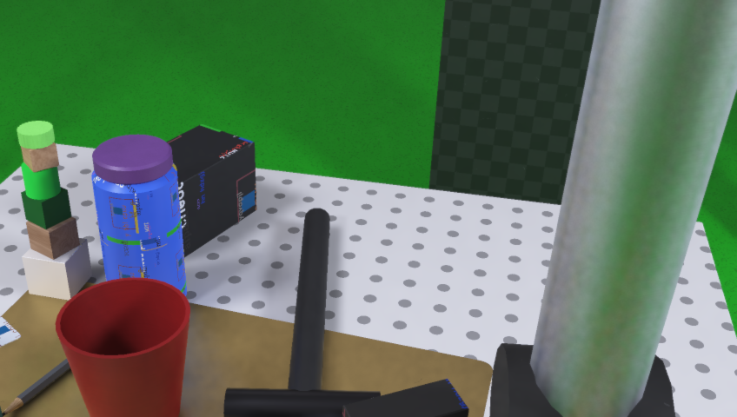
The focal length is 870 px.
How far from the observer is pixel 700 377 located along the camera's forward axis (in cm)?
68.8

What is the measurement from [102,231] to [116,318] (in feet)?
0.289

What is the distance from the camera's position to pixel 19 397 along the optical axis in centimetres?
62.7

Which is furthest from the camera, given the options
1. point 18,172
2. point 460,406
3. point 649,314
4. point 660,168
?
point 18,172

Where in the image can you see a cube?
(47, 209)

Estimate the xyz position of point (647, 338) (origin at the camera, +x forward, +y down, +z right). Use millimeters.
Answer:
(414, 62, 133)

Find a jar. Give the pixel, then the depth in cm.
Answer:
(139, 209), 66.2 cm

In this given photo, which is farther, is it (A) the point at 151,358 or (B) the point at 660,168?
(A) the point at 151,358

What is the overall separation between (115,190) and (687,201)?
0.435 metres

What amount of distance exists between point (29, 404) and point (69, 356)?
0.099m

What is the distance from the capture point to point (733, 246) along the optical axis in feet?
7.721

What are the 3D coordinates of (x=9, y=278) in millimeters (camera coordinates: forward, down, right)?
(764, 62, -316)

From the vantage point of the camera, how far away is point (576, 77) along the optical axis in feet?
6.640

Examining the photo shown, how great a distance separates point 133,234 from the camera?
0.673 m

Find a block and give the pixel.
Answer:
[41,157]

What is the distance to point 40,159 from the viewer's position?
2.244ft

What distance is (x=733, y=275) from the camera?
223.1 centimetres

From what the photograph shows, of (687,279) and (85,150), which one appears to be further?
(85,150)

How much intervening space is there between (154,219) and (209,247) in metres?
0.150

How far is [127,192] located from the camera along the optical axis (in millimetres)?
654
